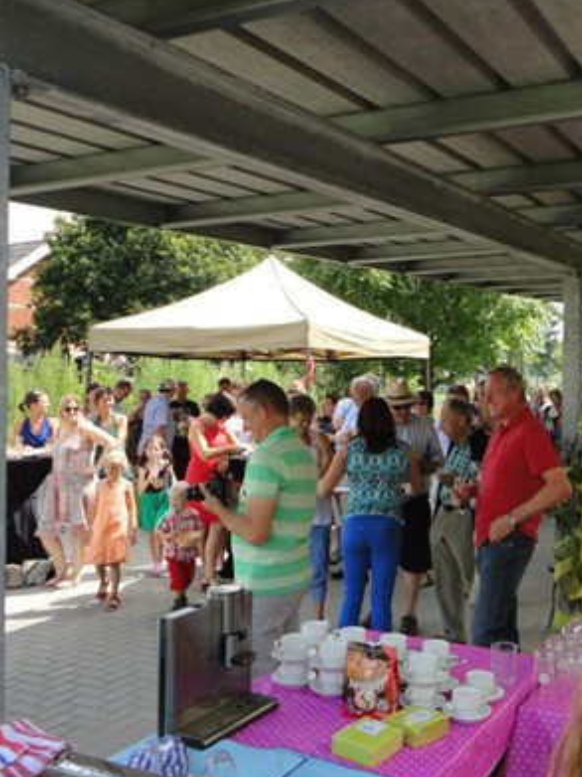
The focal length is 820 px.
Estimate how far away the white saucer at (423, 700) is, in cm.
241.6
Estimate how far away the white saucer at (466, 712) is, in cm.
233.8
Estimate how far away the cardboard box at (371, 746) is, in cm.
210.0
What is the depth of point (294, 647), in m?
2.641
